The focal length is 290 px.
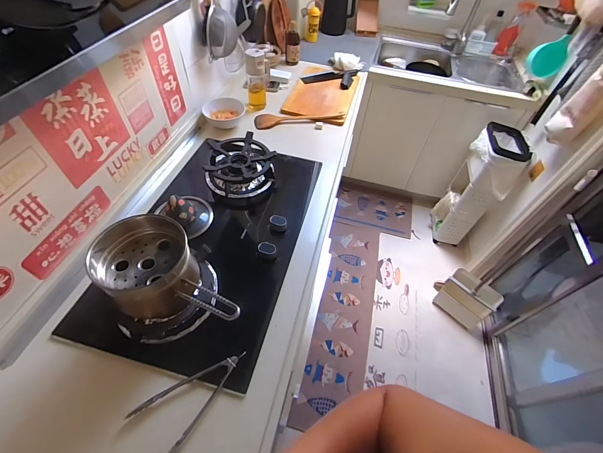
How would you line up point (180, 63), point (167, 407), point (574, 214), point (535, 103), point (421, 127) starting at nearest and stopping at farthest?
1. point (167, 407)
2. point (180, 63)
3. point (574, 214)
4. point (535, 103)
5. point (421, 127)

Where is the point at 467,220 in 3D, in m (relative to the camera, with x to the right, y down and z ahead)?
(0.924, -0.031, 1.628)

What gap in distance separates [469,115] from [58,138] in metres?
1.673

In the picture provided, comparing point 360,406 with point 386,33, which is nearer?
point 360,406

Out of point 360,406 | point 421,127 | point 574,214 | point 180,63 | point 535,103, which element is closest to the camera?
point 360,406

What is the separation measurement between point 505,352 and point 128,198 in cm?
175.7

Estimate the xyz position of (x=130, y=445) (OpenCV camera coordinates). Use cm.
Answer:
(-30.4, 38.8, 52.0)

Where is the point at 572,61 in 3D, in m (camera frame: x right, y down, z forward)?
(1.034, -0.630, 1.119)

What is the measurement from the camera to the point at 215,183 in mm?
911

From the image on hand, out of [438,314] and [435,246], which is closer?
[438,314]

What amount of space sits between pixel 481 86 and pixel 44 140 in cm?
169.9

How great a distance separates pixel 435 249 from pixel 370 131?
0.810 meters

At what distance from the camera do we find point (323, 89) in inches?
50.32

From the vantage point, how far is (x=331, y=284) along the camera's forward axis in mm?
1618

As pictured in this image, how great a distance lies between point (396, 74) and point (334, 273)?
3.586 ft

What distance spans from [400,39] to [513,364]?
1.811m

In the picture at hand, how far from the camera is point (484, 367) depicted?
1.375 metres

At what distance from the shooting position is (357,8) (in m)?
1.604

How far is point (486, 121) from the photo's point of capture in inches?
58.38

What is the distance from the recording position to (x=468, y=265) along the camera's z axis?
5.328ft

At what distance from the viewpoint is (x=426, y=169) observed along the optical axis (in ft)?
5.760

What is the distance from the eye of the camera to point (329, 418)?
0.386m

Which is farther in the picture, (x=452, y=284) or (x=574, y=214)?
(x=452, y=284)
